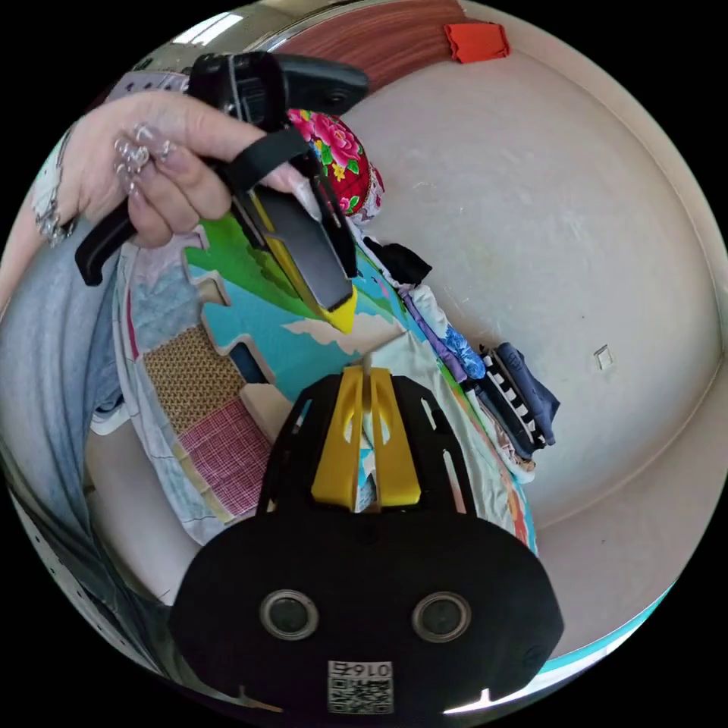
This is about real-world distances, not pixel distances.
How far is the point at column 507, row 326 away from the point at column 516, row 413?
About 582 mm
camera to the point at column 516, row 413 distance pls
About 748 mm
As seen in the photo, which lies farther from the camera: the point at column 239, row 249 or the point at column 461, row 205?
The point at column 461, row 205
